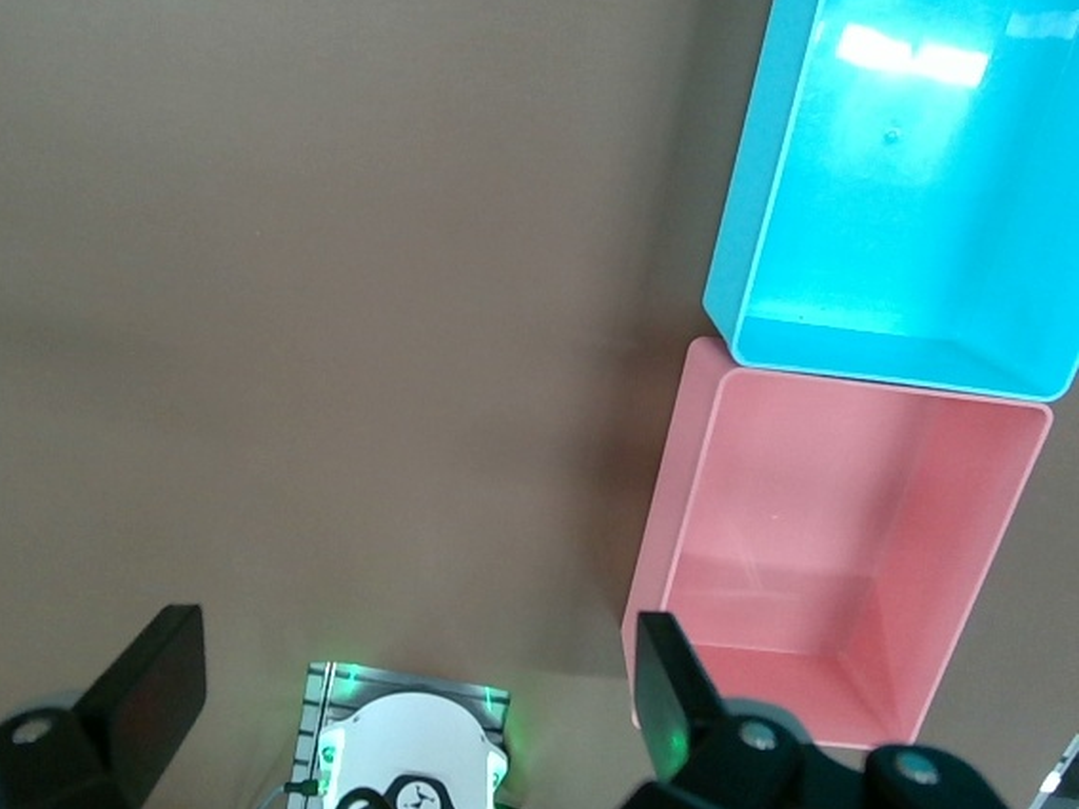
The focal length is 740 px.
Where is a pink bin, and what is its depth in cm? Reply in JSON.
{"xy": [832, 513], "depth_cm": 64.9}
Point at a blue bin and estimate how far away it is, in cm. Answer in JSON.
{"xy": [899, 242], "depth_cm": 57.1}
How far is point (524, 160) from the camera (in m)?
0.546
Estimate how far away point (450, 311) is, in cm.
58.4
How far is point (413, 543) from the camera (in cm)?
65.5
